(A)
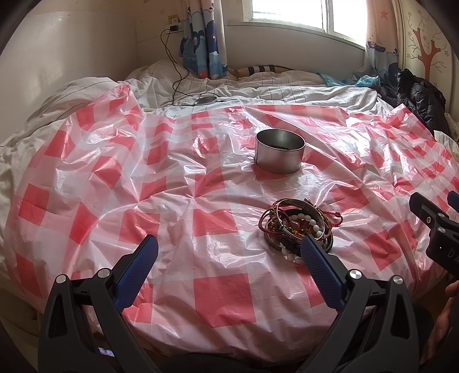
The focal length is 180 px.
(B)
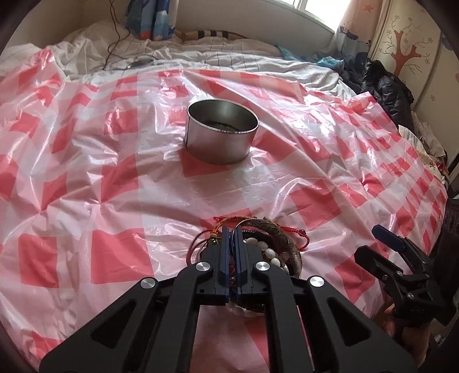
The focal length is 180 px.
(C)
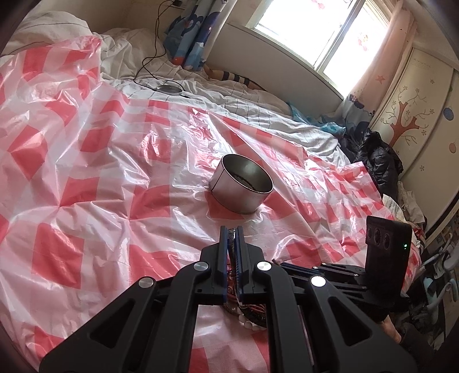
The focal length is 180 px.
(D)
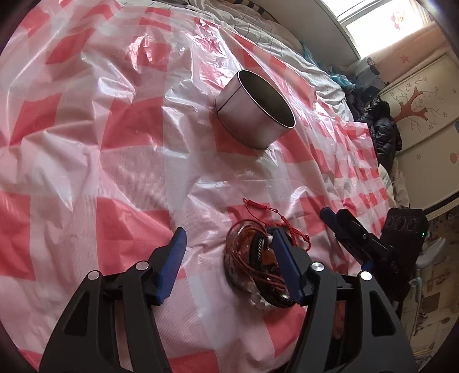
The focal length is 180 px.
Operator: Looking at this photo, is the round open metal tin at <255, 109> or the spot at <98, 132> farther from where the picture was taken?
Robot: the round open metal tin at <255, 109>
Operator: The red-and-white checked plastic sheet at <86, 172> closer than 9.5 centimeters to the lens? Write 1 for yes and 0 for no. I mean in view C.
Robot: 0
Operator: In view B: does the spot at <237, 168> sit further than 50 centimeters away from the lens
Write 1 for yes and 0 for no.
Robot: 0
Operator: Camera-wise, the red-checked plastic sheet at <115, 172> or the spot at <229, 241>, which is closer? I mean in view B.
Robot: the spot at <229, 241>
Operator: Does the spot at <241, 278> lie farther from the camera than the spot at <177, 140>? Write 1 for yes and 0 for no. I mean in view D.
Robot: 0
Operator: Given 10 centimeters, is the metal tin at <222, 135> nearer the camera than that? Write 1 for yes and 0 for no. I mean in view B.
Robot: 0
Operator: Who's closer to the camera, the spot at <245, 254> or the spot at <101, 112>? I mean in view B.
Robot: the spot at <245, 254>
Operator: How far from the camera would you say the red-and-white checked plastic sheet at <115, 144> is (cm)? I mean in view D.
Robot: about 12.0 centimeters
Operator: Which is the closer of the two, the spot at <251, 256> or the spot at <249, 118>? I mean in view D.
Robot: the spot at <251, 256>
